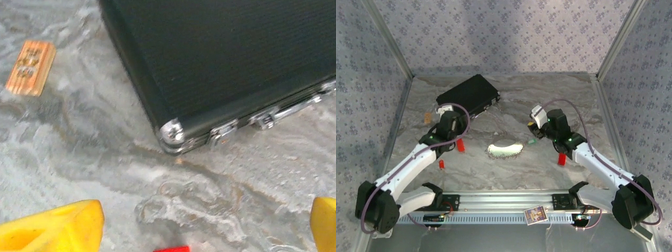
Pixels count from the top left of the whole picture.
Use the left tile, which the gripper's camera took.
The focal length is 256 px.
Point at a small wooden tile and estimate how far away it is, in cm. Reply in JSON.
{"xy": [31, 68], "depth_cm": 26.5}
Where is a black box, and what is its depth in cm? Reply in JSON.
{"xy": [250, 44], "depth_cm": 24.3}
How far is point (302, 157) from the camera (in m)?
0.27
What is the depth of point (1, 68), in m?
0.28
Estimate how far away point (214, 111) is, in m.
0.21
